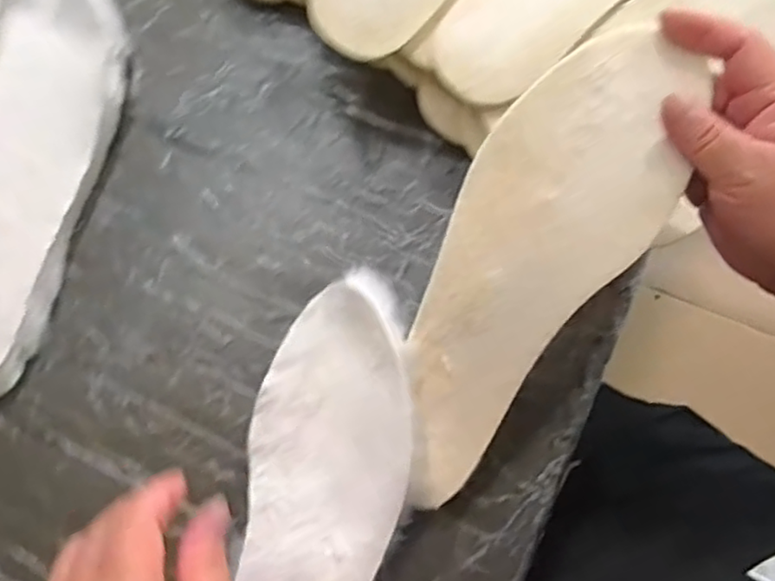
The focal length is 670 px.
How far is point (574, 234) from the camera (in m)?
0.33
